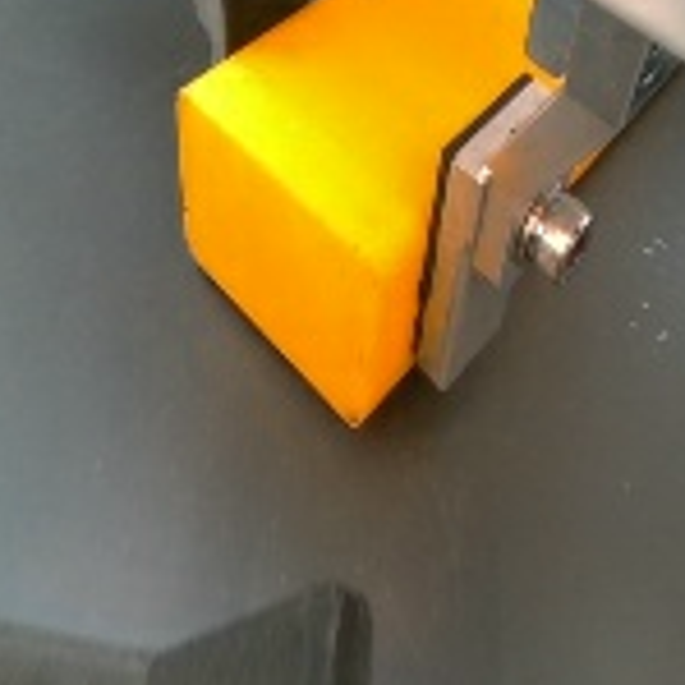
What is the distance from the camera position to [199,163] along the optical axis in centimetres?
13.1

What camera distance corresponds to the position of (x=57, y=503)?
12.7 cm

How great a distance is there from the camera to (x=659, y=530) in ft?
0.457

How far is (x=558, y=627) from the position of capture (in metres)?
0.127

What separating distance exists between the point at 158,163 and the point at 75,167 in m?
0.019

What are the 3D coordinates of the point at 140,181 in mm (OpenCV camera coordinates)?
(-47, -28, 167)

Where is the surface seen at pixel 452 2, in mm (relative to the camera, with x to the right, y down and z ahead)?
(22, -52, 149)

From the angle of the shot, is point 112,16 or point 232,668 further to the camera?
point 112,16

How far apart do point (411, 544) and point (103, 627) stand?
55mm

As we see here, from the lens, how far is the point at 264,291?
13.3 cm

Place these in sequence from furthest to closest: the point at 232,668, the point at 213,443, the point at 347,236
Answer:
the point at 213,443 → the point at 347,236 → the point at 232,668

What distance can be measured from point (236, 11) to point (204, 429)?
0.059 m

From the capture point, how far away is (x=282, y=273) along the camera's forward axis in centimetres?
12.7

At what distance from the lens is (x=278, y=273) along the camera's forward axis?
0.418ft

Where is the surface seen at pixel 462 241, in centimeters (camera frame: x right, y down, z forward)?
(1.8, -1.1, 11.0)

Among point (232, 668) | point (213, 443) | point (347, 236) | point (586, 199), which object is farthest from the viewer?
point (586, 199)

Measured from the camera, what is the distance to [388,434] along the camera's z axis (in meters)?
0.142

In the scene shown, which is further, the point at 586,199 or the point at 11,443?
the point at 586,199

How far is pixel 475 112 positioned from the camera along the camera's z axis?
0.430ft

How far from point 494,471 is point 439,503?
0.013 m

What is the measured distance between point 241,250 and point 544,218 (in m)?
0.054

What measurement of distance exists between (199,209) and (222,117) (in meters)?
0.018
